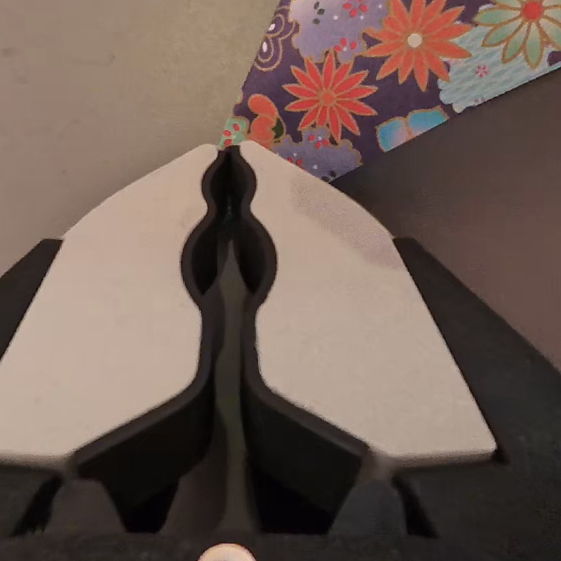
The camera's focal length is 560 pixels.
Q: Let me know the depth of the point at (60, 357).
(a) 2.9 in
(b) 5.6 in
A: (a) 2.9 in
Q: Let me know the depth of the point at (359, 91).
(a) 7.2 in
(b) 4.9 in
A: (b) 4.9 in
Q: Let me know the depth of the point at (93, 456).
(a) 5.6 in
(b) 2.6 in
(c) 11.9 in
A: (b) 2.6 in
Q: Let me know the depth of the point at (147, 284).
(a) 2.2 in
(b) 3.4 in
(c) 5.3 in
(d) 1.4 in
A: (b) 3.4 in
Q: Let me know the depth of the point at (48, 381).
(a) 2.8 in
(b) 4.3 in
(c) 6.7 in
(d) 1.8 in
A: (a) 2.8 in
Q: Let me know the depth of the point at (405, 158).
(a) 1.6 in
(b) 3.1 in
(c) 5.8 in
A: (c) 5.8 in
